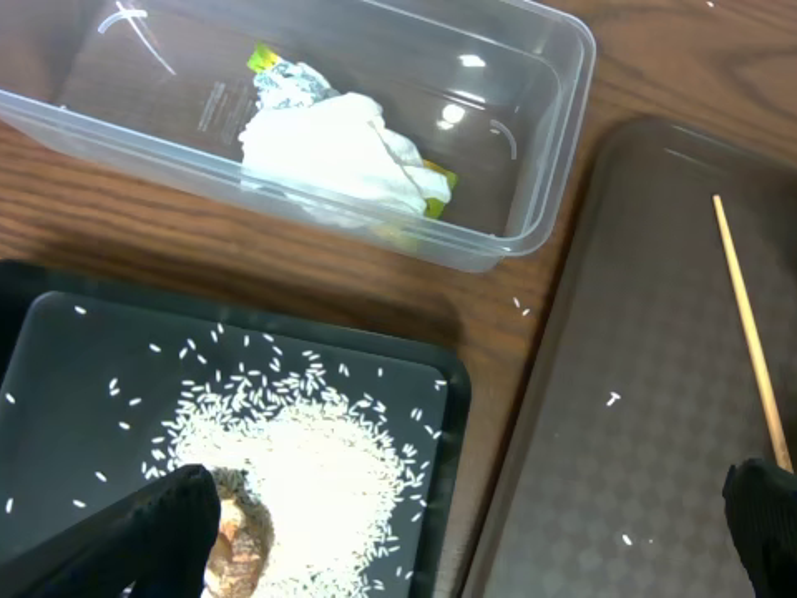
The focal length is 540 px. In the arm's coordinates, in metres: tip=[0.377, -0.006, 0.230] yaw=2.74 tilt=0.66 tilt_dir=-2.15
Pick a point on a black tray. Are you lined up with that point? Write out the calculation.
Black tray: pixel (47, 331)
Going straight down, the gripper lands at: (416, 429)
Offset right in the image ≈ -0.216 m
Offset up in the image ≈ 0.054 m
Image right, in the arm's axes = (cos(yaw), sin(yaw)) = (cos(2.74), sin(2.74)) = (-0.920, 0.391)
Image up, in the arm's axes = (-sin(yaw), cos(yaw)) = (-0.391, -0.920)
Move = offset right · image right + offset up · image up = -0.216 · (-0.920, 0.391) + 0.054 · (-0.391, -0.920) = (0.178, -0.134) m
Goal = tip + move = (0.377, -0.006) + (0.178, -0.134) = (0.555, -0.140) m
Distance to move = √(0.178² + (-0.134)²) = 0.223 m
Lined up (within 0.02 m)? 0.223 ≥ 0.02, so no
